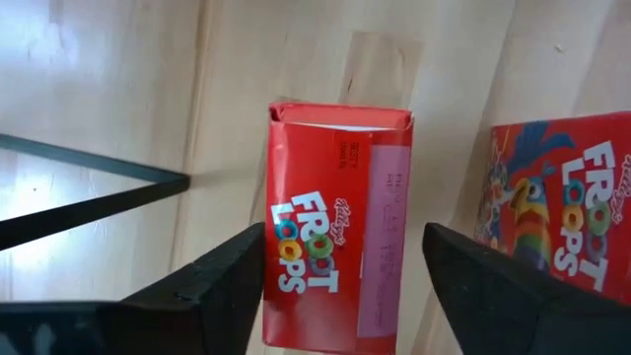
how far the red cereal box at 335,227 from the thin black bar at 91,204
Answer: approx. 12.6 cm
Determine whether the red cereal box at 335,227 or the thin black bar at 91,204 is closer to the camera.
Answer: the red cereal box
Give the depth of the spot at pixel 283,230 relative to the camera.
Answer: approx. 8.9 cm
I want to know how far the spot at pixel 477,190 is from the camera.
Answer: approx. 19.9 cm
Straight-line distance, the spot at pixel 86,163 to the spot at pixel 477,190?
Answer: approx. 28.0 cm
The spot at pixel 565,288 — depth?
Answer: approx. 6.3 cm
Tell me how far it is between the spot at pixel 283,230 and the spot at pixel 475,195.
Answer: approx. 15.5 cm
